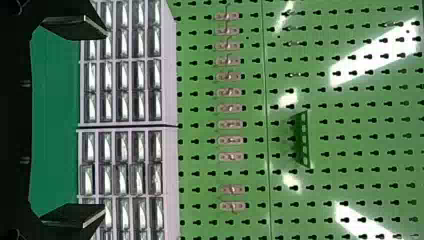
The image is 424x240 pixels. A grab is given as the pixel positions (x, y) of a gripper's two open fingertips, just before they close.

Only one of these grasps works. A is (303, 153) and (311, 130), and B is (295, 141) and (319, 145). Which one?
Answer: B

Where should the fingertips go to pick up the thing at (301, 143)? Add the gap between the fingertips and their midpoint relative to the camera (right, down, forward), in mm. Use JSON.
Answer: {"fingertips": [[295, 136], [318, 147]], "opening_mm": 71, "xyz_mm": [268, 57, 614]}

